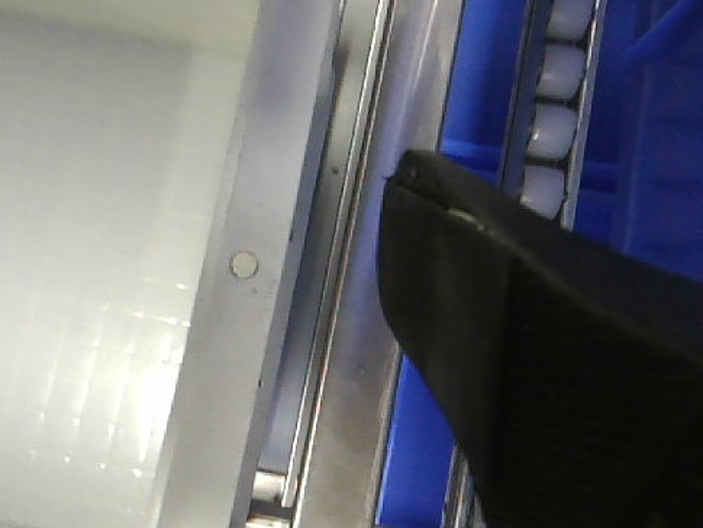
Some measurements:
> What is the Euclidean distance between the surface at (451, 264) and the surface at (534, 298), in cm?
Roughly 2.2 centimetres
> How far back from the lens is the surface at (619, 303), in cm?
Roughly 7.7 centimetres
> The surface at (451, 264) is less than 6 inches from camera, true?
Yes
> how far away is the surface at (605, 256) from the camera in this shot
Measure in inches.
Roughly 3.6 inches
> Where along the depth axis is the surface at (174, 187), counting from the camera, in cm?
Roughly 36.6 centimetres
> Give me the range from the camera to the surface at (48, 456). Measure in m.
Roughly 0.349 metres
